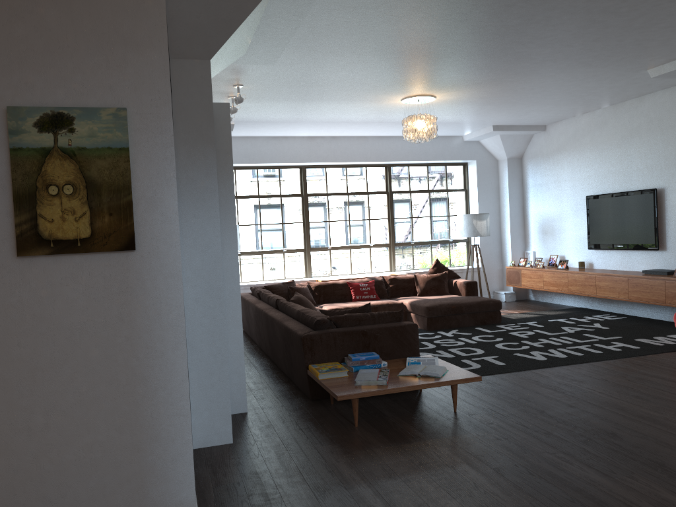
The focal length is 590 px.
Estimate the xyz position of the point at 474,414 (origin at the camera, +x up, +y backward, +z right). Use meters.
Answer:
(-1.17, -4.26, 1.00)

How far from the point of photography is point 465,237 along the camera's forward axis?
998cm

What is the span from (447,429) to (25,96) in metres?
3.15

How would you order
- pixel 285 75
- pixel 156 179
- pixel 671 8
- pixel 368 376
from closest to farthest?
pixel 156 179, pixel 368 376, pixel 671 8, pixel 285 75

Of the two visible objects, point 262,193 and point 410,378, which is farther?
point 262,193

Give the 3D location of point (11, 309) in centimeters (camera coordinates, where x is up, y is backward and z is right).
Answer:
(-23, -238, -132)

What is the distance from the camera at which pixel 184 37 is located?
12.1 feet

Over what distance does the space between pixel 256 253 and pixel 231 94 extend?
3.68 m

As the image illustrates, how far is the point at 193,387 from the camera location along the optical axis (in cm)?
384

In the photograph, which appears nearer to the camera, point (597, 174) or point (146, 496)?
point (146, 496)

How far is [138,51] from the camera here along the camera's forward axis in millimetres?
2498

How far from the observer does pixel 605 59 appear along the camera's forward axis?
597cm

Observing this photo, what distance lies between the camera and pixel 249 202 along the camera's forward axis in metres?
9.75

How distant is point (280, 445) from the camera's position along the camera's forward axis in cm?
383

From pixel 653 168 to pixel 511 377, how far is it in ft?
14.0

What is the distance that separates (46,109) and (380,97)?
205 inches

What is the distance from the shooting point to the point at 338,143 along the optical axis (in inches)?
387

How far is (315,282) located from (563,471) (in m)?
5.88

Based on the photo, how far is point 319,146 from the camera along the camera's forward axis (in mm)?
9726

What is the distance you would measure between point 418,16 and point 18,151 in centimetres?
319

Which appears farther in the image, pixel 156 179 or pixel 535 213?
pixel 535 213

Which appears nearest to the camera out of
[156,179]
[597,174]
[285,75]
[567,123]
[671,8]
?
[156,179]

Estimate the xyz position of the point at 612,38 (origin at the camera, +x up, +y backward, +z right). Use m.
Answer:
(1.94, -5.28, 2.47)
